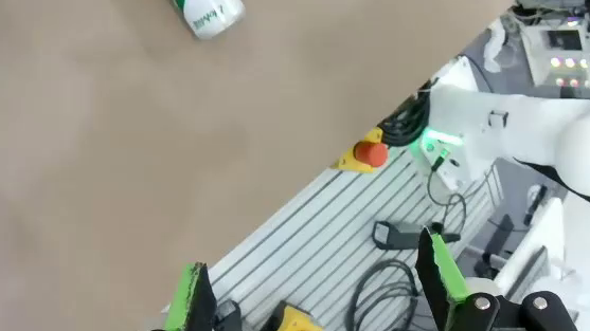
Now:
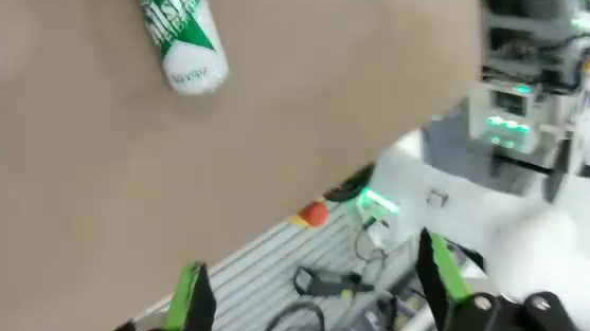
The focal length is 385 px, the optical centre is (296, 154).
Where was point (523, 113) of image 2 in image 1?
[579, 47]
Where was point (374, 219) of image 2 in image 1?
[442, 159]
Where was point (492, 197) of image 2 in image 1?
[550, 104]
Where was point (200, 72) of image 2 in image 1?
[217, 11]
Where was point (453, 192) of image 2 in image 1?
[512, 109]
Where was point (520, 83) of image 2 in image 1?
[568, 17]
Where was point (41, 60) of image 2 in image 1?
[77, 37]
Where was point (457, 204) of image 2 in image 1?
[517, 119]
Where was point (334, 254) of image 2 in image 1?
[410, 203]
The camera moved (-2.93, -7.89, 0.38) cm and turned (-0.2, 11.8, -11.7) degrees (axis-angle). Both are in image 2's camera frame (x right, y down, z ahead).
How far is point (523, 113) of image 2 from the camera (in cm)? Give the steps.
In image 1: (579, 47)
Lens distortion: too large to triangulate
Depth ≈ 224.7 cm
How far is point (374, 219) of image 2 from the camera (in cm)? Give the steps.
In image 1: (442, 159)
Lens distortion: too large to triangulate
Depth ≈ 74.0 cm
